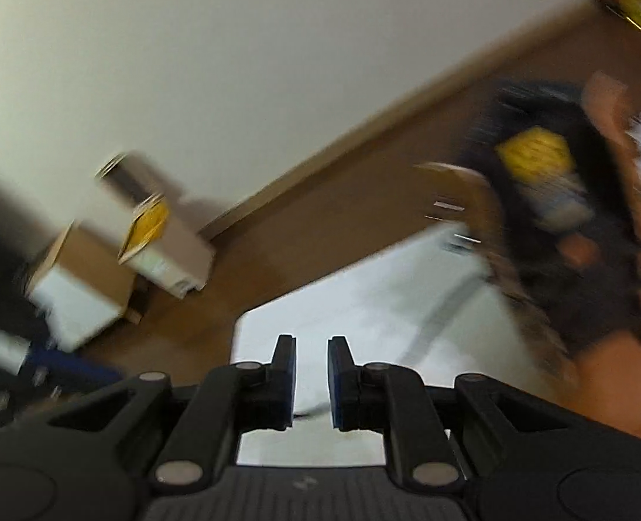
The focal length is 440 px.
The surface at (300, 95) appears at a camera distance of 1.82 meters.
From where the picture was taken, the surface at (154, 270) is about 2.04 meters away.
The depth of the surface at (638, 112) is 1.11 meters.
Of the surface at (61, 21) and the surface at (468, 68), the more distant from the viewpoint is the surface at (468, 68).
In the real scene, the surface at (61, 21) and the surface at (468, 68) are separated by 1.80 meters, point to point.
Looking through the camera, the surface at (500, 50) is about 1.66 meters away.
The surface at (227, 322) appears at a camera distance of 1.85 meters.
